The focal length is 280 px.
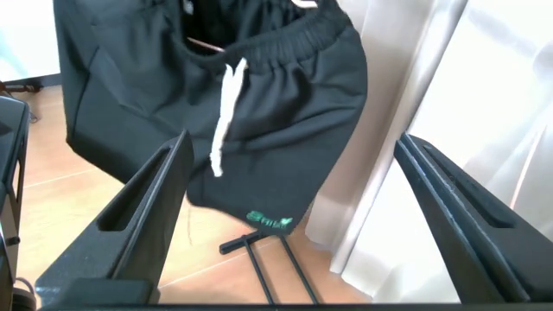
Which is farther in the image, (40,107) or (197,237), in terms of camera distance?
(40,107)

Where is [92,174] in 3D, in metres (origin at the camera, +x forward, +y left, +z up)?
(1.456, 0.955, -0.104)

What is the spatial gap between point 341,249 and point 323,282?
0.23 m

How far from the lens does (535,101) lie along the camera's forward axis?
1.297ft

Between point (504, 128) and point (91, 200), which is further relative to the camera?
point (91, 200)

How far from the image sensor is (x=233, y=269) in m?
1.23

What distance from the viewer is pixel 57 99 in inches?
74.05

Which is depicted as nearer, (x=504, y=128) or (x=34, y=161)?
(x=504, y=128)

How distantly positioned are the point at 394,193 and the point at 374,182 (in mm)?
64

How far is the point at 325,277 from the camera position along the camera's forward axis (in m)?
1.21

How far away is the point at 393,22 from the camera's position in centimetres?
60.4

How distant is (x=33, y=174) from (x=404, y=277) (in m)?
1.75

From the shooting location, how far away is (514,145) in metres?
0.43

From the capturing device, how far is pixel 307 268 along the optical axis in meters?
1.24

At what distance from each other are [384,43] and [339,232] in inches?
31.08

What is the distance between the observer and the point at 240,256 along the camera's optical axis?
4.175 feet

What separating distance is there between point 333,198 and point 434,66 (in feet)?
2.11

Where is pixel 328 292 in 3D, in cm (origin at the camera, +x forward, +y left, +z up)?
(116.5, -22.3, -57.7)

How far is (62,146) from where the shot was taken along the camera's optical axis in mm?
1577

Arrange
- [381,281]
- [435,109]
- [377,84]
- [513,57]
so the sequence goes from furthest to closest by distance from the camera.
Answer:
[381,281], [377,84], [435,109], [513,57]

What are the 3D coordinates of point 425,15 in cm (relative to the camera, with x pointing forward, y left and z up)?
(57.4, -30.9, 28.7)

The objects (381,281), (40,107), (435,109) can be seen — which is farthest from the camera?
(40,107)

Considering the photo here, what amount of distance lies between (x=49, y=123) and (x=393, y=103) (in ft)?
6.48
